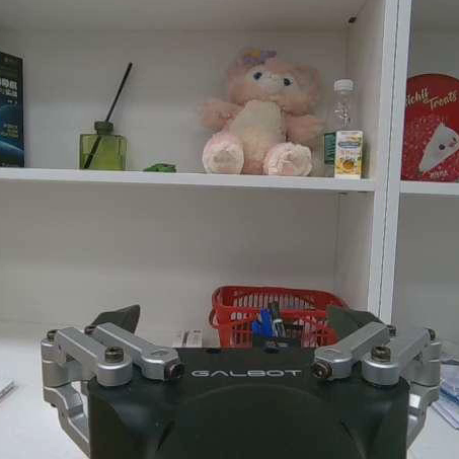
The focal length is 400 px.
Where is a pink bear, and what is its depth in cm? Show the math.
Location: (266, 124)
Edge pixels: (203, 110), (310, 114)
Apparent span = sqrt((310 - 203)**2 + (114 - 110)**2) = 107 px
Real span ~ 21.9 cm
Depth = focal length * real span / apparent span = 400 * 21.9 / 107 = 81.9 cm
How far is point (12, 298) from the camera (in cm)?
93.0
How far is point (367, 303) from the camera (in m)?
0.64
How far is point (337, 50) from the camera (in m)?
0.84
